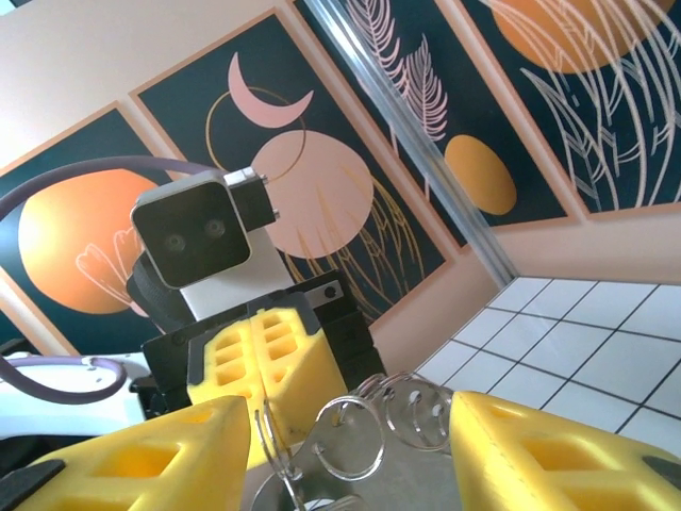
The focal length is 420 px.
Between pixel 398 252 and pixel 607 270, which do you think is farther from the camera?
pixel 398 252

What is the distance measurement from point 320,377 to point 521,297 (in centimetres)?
74.9

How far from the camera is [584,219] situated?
2.173ft

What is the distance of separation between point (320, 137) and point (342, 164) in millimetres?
67

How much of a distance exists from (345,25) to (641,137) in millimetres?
570

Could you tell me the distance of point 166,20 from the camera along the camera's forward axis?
0.759 meters

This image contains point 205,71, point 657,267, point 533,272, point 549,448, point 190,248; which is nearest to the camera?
point 549,448

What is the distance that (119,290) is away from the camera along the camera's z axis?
0.738m

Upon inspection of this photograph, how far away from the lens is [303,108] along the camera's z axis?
2.719 feet

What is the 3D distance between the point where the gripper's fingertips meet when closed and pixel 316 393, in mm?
43

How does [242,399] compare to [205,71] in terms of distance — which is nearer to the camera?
[242,399]

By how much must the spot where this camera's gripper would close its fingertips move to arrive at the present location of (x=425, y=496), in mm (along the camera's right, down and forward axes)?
(20, 28, 17)

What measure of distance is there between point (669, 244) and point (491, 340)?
0.300m

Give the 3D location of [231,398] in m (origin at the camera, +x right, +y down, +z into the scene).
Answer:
(-0.022, 0.028, 0.086)

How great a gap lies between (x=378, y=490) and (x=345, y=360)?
94 millimetres

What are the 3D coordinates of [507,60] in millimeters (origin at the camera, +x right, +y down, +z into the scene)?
(236, -283, 591)

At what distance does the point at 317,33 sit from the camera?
0.834 meters

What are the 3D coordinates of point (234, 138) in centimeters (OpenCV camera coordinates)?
(-20.0, -22.9, 79.3)

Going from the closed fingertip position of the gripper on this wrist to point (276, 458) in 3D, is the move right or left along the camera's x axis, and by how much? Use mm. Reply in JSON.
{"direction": "left", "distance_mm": 20}

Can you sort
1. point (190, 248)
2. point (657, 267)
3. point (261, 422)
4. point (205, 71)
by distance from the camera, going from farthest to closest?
point (205, 71)
point (657, 267)
point (190, 248)
point (261, 422)

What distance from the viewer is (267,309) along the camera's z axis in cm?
17.7

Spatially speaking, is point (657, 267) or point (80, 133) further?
point (80, 133)

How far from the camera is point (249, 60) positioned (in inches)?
31.48

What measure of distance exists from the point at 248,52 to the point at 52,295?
1.841 ft

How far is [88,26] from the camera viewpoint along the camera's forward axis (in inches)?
28.47

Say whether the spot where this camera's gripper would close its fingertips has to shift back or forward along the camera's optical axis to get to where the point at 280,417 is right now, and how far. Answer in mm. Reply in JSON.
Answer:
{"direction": "forward", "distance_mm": 28}

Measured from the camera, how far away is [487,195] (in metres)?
0.828
